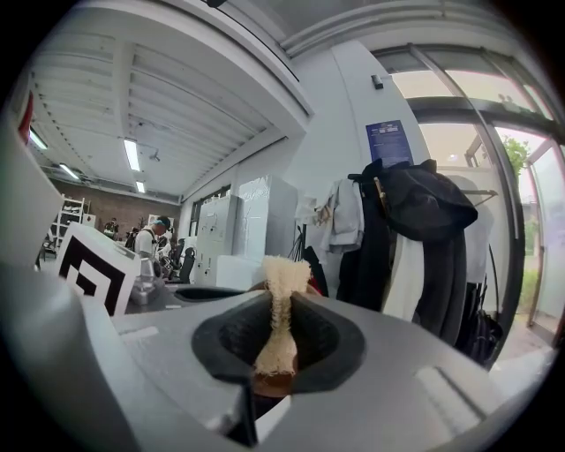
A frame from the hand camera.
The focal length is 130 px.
3D dist the spot at x=367, y=156 to the spot at x=215, y=156:
102.7 inches.
the spot at x=367, y=156 depth value:
34.7 inches.
the spot at x=290, y=283 depth:
4.0 inches.
